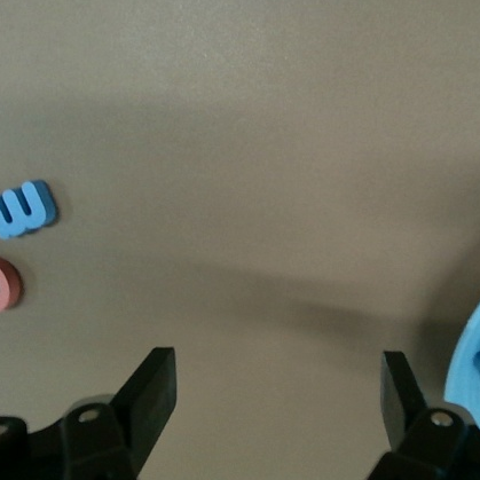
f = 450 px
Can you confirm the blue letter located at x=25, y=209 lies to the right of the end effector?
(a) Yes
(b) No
b
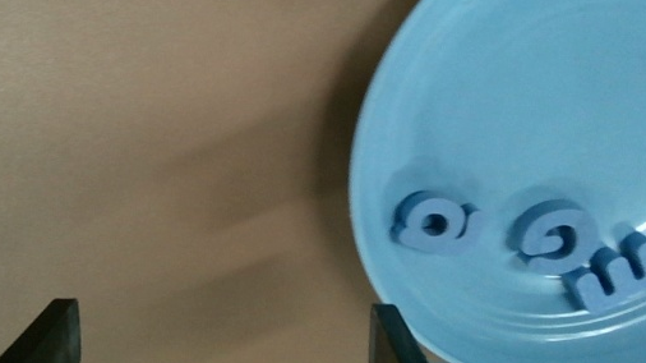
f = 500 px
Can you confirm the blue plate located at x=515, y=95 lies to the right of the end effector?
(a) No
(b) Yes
b
